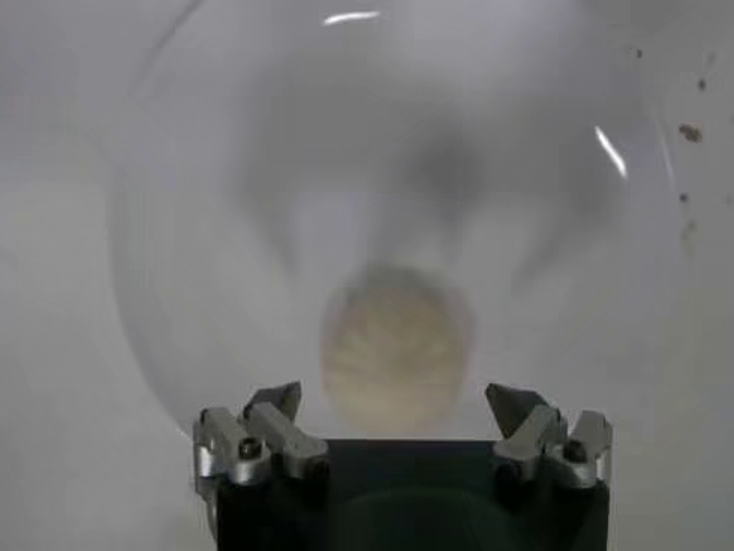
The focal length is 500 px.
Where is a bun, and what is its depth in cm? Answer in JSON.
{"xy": [394, 343], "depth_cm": 30.7}
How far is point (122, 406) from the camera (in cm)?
29.6
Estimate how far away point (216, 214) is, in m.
0.283
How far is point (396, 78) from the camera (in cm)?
28.3
